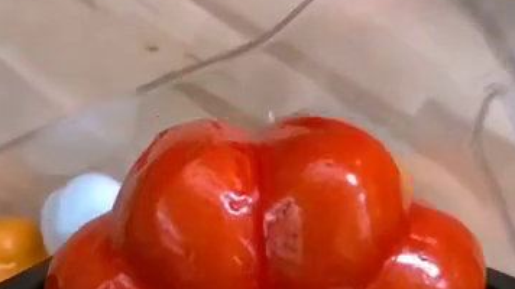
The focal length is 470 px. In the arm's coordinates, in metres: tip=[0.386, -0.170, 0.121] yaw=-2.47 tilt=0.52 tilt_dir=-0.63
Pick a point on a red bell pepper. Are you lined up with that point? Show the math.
Red bell pepper: at (264, 265)
Where the gripper would land: (258, 274)
Error right in the picture ≈ 0.003 m
Error up in the picture ≈ 0.003 m
Picture right, in the arm's axes = (cos(yaw), sin(yaw)) = (cos(-2.47), sin(-2.47)) = (-0.783, -0.622)
Picture up, in the arm's axes = (-sin(yaw), cos(yaw)) = (0.622, -0.783)
Move = error right × picture right + error up × picture up = 0.003 × (-0.783, -0.622) + 0.003 × (0.622, -0.783) = (0.000, -0.004) m
Target = tip + move = (0.386, -0.170) + (0.000, -0.004) = (0.386, -0.174) m
Length of the move = √(0.000² + (-0.004)²) = 0.004 m
Lined up (within 0.02 m)? 0.004 < 0.02, so yes
